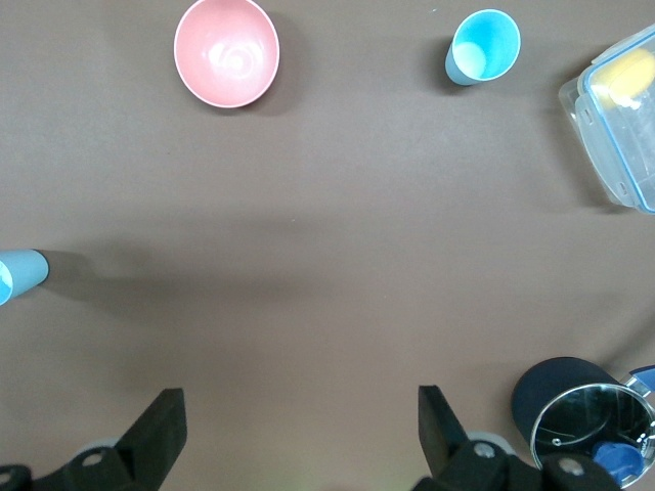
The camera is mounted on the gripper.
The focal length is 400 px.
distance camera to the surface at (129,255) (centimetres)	60.7
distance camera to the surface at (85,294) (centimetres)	62.4
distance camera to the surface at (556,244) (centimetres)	57.0
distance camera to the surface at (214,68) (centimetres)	52.8
